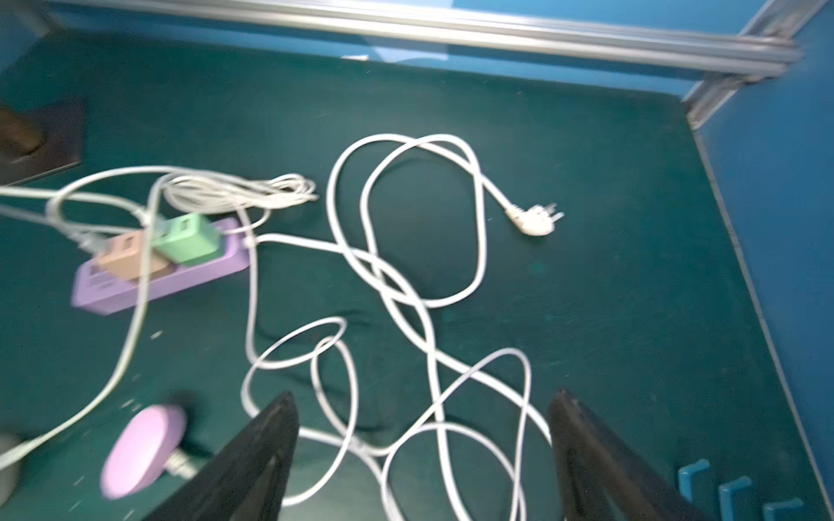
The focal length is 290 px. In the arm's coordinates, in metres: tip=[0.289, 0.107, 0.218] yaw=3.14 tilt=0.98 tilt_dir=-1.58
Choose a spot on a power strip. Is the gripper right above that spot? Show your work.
Power strip: pixel (181, 281)
Where the gripper would land: (417, 418)
Error right in the picture ≈ -0.260 m
Error up in the picture ≈ 0.120 m
Picture right, in the arm's axes = (cos(yaw), sin(yaw)) = (cos(3.14), sin(3.14)) = (-1.000, 0.002)
Picture up, in the arm's axes = (-sin(yaw), cos(yaw)) = (-0.002, -1.000)
Move = error right * picture right + error up * picture up = -0.260 * (-1.000, 0.002) + 0.120 * (-0.002, -1.000) = (0.260, -0.121) m
Target = tip + move = (0.289, 0.107) + (0.260, -0.121) = (0.549, -0.014) m
Distance to move = sqrt(0.260^2 + (-0.121)^2) = 0.287 m
Lined up (within 0.02 m)? 0.287 >= 0.02, so no
